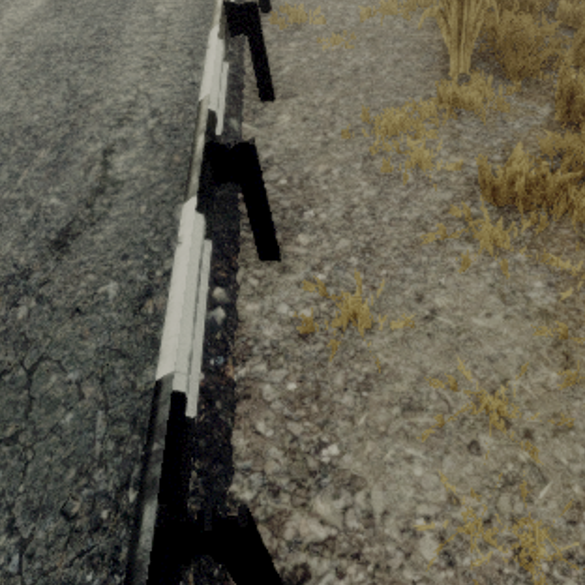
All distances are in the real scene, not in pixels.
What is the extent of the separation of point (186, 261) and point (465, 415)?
155 cm

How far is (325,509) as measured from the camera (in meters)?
2.82

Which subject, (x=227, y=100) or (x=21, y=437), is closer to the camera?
(x=21, y=437)

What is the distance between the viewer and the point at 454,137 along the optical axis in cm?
451

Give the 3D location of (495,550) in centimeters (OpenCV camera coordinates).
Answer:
(83, 104, 262)

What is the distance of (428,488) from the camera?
2824 mm

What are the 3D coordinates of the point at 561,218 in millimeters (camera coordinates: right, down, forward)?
(1695, -487, 3795)

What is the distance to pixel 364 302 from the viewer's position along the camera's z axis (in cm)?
349

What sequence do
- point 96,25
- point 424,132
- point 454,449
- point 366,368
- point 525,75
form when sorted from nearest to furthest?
1. point 454,449
2. point 366,368
3. point 424,132
4. point 525,75
5. point 96,25

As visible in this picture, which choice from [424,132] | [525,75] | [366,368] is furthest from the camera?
[525,75]

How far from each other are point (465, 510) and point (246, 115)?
3.61 m

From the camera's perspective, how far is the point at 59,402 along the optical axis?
10.4 ft

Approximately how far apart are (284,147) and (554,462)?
298 cm

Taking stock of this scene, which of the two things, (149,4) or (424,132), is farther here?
(149,4)

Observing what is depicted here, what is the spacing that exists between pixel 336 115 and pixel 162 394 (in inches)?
137

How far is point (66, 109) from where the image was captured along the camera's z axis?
5.24 m

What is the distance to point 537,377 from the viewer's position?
310cm

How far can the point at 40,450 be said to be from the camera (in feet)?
9.83

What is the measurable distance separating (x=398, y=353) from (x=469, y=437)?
57 cm

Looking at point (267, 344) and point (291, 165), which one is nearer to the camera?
point (267, 344)

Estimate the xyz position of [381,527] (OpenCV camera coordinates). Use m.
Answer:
(0.38, 1.00, 2.74)

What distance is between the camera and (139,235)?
3.99 metres

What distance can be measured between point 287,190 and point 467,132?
1477 mm
